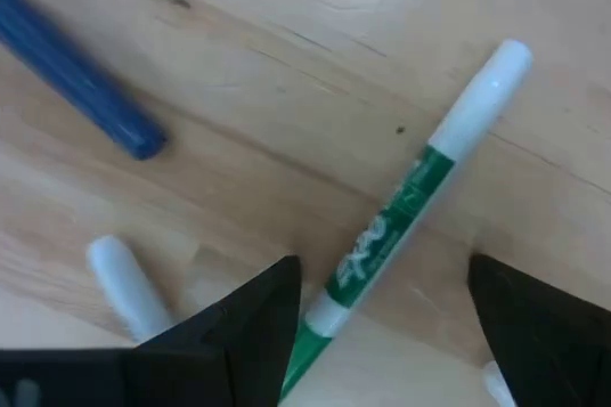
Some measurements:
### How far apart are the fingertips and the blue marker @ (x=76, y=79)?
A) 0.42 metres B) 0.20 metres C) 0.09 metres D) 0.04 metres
C)

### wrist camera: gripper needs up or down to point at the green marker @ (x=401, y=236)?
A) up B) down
A)

